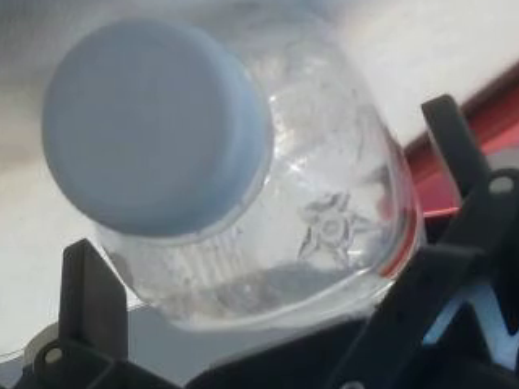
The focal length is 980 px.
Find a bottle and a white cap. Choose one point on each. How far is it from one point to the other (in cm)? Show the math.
Bottle: at (226, 149), depth ≈ 14.3 cm
White cap: at (158, 120), depth ≈ 14.1 cm
Gap across the image ≈ 1.1 cm
Depth gap = 14.3 - 14.1 = 0.2 cm
Total distance = sqrt(gap across the image^2 + depth gap^2) = sqrt(1.1^2 + 0.2^2) = 1.1 cm
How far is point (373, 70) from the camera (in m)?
0.288
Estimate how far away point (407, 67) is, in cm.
29.8
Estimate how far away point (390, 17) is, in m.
0.243
